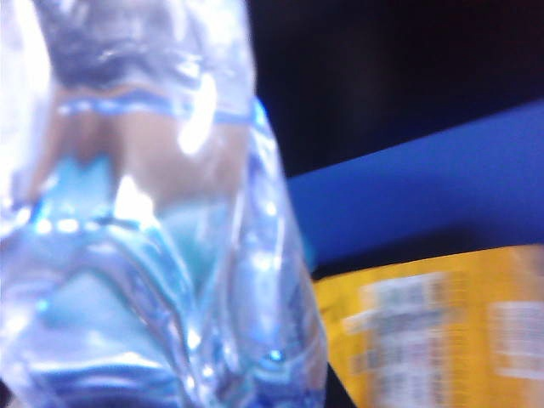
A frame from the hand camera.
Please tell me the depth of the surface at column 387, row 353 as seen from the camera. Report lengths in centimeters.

about 37.3 cm

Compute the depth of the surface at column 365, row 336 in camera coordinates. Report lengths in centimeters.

about 40.2 cm

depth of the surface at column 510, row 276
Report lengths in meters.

about 0.305 m

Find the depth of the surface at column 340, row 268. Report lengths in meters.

about 0.491 m

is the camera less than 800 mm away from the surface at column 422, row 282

yes

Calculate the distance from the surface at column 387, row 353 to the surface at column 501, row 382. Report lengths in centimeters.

about 11.0 cm

